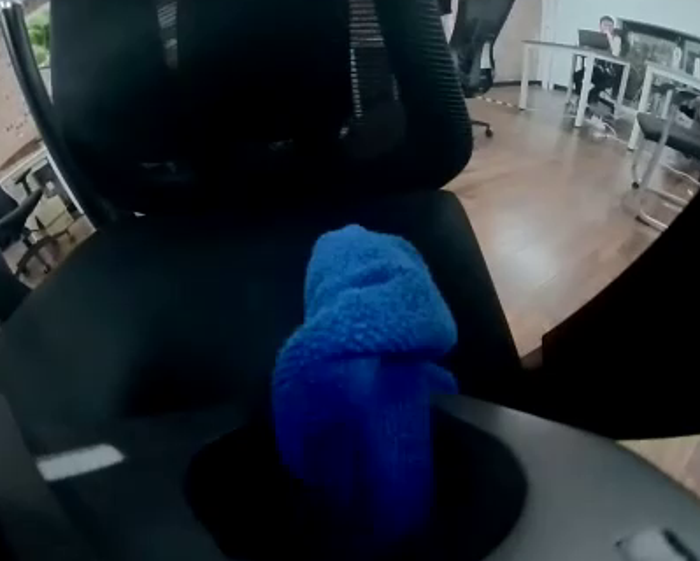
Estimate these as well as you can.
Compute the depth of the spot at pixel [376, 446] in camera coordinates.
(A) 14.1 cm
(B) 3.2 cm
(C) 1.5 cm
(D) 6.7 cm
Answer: (D)
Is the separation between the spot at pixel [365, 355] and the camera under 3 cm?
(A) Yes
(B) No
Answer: (B)
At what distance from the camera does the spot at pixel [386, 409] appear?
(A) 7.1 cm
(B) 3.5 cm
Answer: (A)
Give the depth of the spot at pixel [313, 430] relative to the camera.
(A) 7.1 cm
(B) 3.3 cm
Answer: (A)
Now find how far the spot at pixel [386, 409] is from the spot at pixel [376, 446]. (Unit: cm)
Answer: 1.0 cm.
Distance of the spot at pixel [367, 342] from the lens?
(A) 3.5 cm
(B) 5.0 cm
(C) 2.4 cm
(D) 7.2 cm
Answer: (D)
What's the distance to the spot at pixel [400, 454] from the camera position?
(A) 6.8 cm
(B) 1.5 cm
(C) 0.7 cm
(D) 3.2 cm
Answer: (A)
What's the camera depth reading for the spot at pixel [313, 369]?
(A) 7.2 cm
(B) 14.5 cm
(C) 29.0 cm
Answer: (A)
